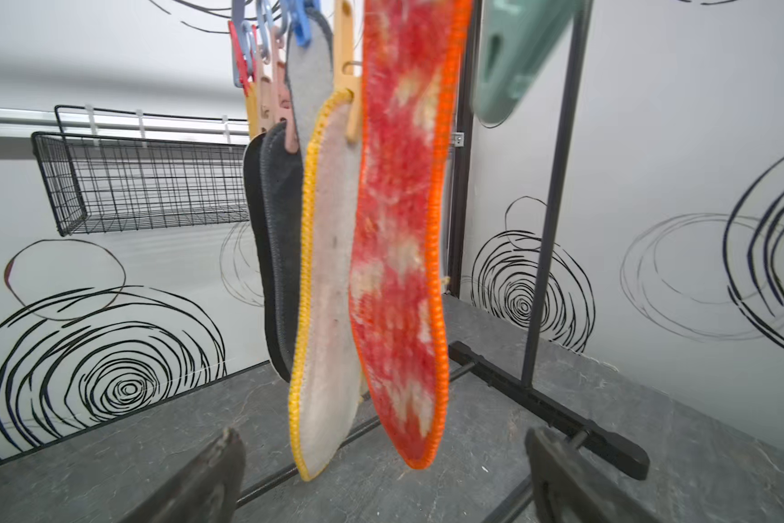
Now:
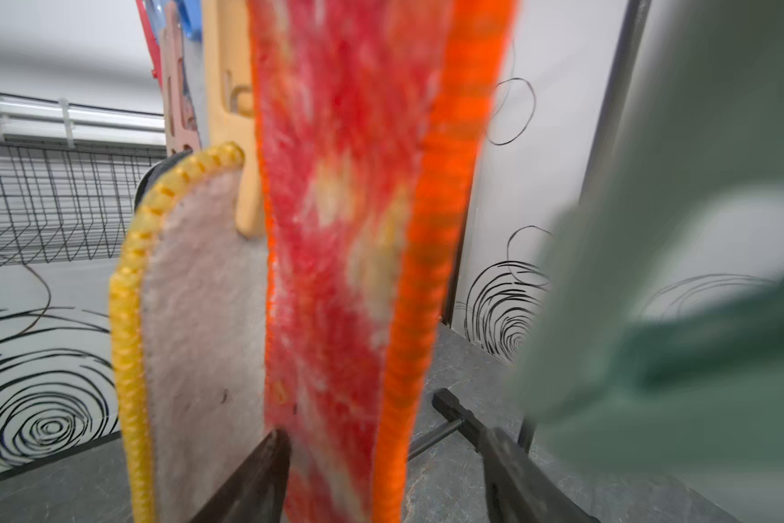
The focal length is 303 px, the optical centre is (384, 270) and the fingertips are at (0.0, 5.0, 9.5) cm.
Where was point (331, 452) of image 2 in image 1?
[400, 237]
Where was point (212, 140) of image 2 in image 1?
[335, 88]
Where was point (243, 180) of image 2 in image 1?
[352, 108]
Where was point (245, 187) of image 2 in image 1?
[352, 112]
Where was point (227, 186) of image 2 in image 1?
[346, 110]
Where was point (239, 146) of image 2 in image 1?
[350, 90]
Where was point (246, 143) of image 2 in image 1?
[354, 88]
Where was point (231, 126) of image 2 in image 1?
[346, 80]
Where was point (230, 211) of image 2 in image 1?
[345, 125]
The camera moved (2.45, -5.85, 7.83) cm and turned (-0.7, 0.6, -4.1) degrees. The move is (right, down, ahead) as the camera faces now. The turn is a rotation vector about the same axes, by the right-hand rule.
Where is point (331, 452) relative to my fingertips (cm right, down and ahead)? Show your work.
Same point in image 1: (400, 237)
Lens distortion: small
With the camera's turn undone = (400, 237) rotated by (0.7, -0.6, 4.1) degrees = (399, 234)
Shift in y = 234 - 452 = -218 px
Pixels from centre = 234 - 270 = -36 px
Depth = (focal length * move down - pixels from centre * move ahead) / shift = (303 * (-5.85) - (-36) * 7.83) / (-218) = (-1772.55 - (-281.88)) / (-218) = -1490.67 / (-218) = 6.8 cm
Right of the camera: about -1.2 cm
Down from the camera: about 3.8 cm
From the fingertips = (right, down, depth) - fingertips = (-1.2, 3.8, 6.8) - (0.0, 5.0, 9.5) = (-1.2, -1.2, -2.7) cm
If I closed now, would that point be between the fingertips? no
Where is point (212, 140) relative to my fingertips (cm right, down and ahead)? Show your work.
Same point in image 1: (335, 88)
Lens distortion: small
With the camera's turn undone = (335, 88) rotated by (0.7, -0.6, 4.1) degrees = (345, 79)
Shift in x = 345 - 212 = 133 px
Pixels from centre = 345 - 384 = -39 px
Depth = (focal length * move right - pixels from centre * move ahead) / shift = (303 * 2.45 - (-39) * 7.83) / 133 = (742.35 - (-305.37)) / 133 = 1047.72 / 133 = 7.9 cm
Right of the camera: about -4.5 cm
Down from the camera: about -3.2 cm
From the fingertips = (right, down, depth) - fingertips = (-4.5, -3.2, 7.9) - (0.0, 5.0, 9.5) = (-4.5, -8.2, -1.6) cm
If I closed now, would that point be between the fingertips? no
